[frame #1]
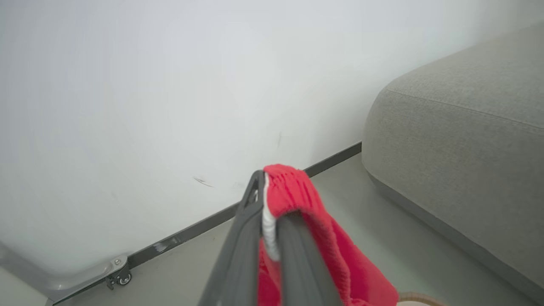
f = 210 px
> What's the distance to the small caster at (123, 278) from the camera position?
561 millimeters
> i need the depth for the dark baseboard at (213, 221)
676 millimeters
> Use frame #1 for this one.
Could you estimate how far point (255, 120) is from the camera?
589 millimeters
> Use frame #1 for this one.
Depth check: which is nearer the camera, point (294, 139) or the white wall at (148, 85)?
the white wall at (148, 85)
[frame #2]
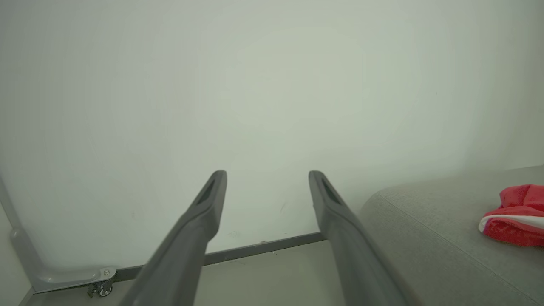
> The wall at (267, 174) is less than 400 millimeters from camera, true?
no
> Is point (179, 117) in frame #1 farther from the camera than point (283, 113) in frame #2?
no
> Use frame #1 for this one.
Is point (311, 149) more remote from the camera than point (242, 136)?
yes
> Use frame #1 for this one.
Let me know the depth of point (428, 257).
460 millimeters
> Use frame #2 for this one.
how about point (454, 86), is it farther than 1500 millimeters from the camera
no
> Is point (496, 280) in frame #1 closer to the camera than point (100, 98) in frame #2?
yes
